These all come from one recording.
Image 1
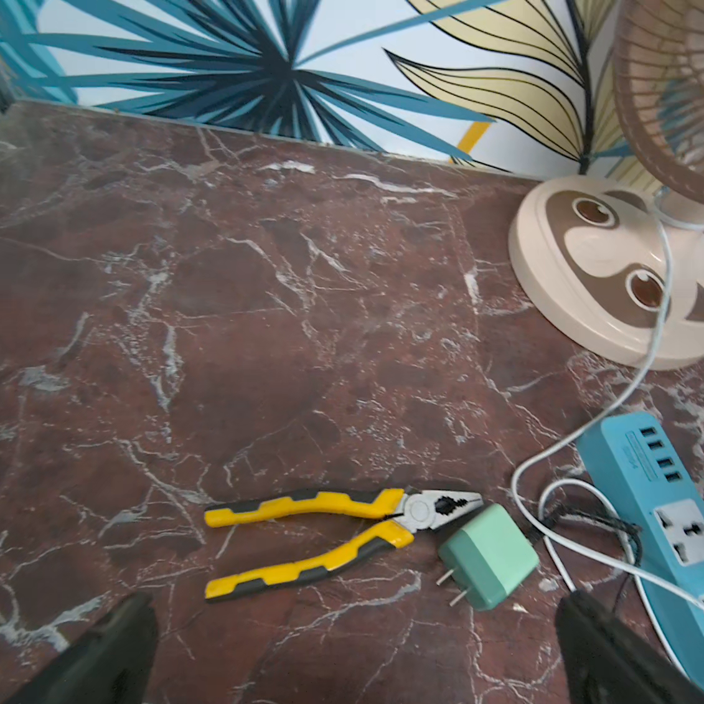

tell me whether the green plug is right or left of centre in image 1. right
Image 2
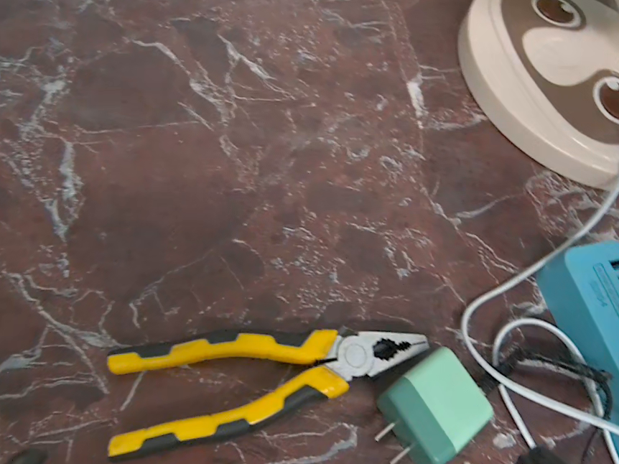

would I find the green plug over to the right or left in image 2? right
